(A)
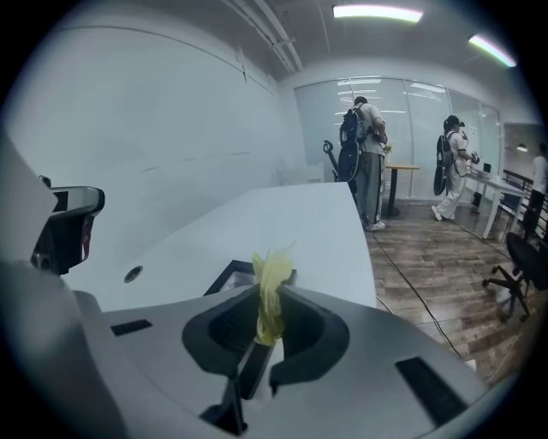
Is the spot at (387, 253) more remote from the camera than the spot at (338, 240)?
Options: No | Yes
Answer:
Yes
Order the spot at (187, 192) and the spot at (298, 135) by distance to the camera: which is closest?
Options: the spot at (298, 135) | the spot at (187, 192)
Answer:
the spot at (187, 192)
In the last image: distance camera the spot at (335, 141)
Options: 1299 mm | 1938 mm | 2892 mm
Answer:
1938 mm
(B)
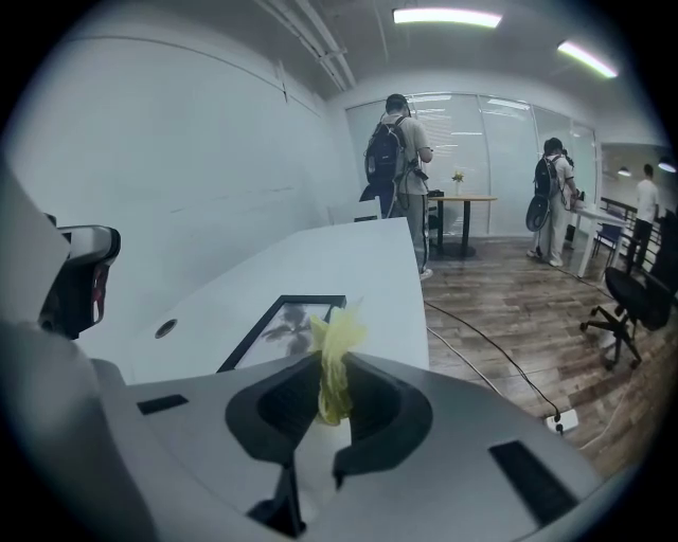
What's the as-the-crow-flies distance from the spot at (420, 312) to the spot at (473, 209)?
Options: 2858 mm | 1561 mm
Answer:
2858 mm
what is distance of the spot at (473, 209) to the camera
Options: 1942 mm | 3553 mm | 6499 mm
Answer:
1942 mm
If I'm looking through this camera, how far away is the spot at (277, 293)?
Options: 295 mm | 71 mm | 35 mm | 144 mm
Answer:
295 mm
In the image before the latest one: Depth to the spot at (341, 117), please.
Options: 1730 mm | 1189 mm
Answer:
1730 mm
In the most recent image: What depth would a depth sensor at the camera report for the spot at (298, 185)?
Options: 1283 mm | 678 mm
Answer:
1283 mm
